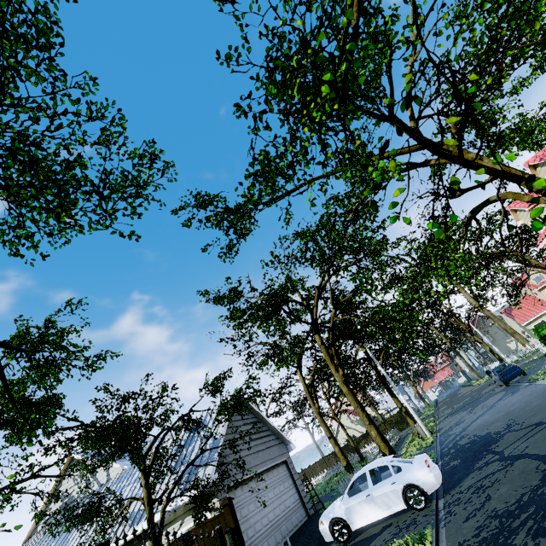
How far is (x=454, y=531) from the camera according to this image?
6156mm

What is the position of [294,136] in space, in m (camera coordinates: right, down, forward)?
(0.50, -3.13, 6.25)

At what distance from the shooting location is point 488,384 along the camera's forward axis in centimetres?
3191

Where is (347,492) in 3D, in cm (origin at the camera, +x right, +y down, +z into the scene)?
(256, 753, 936)

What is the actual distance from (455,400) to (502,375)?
19.6 meters

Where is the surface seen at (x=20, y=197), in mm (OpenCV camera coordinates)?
(-6327, -1888, 6828)

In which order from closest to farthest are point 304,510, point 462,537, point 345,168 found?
point 345,168 → point 462,537 → point 304,510

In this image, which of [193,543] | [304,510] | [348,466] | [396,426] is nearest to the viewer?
[193,543]

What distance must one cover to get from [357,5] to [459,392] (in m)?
60.3

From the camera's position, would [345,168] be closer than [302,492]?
Yes

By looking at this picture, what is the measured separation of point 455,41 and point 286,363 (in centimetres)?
1657

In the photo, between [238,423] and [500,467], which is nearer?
[500,467]

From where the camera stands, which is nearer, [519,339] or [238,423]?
[238,423]

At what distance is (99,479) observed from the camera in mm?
16391

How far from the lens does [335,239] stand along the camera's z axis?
11305 millimetres

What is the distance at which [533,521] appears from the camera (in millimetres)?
4879

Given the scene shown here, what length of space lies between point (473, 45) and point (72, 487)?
2960cm

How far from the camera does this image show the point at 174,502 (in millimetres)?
9734

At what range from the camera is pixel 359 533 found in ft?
29.6

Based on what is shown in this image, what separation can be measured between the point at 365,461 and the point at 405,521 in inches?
879

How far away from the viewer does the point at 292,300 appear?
18609 mm

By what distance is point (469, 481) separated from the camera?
8242 mm

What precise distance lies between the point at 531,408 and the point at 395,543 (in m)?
9.50
